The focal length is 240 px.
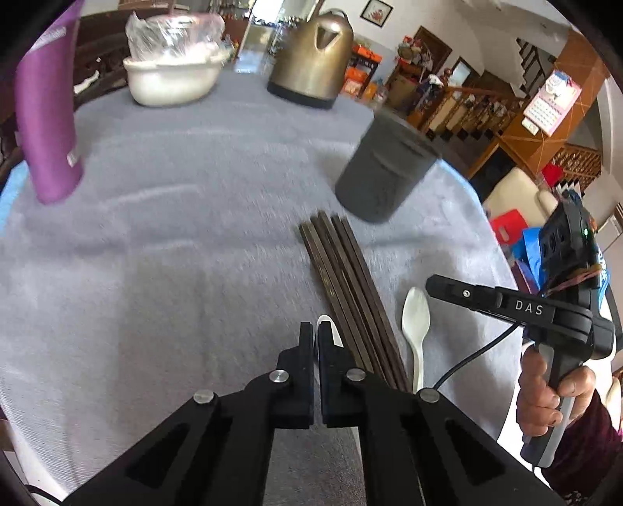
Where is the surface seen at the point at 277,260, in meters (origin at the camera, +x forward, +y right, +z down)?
(0.190, -0.027, -0.005)

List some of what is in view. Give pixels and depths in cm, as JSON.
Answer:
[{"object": "chopsticks", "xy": [343, 280], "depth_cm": 19.7}, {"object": "dark grey holder", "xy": [386, 175], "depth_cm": 21.1}, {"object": "grey tablecloth", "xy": [175, 241], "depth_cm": 16.4}, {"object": "white spoon", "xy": [416, 323], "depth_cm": 20.4}]

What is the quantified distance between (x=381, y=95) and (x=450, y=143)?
6.296 ft

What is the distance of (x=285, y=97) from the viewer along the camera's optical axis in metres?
0.39

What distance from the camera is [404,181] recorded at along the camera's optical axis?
0.21 meters

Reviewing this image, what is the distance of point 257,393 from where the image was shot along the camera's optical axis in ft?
0.23

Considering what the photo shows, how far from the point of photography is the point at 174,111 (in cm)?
26.2

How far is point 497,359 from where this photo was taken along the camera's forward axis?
0.23 metres

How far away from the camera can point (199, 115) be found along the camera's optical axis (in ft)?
0.90

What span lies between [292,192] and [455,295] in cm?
18.8

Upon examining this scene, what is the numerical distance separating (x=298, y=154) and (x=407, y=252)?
18.4 cm

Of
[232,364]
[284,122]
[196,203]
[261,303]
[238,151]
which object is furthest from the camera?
[284,122]

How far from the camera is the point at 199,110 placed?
0.28 m

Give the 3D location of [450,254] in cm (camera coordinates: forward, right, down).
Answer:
(29.8, 19.8, -1.8)

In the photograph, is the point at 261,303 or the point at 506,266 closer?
the point at 261,303

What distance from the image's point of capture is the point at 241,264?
0.578 feet

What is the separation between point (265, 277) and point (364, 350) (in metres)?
0.09

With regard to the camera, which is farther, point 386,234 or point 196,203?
point 386,234
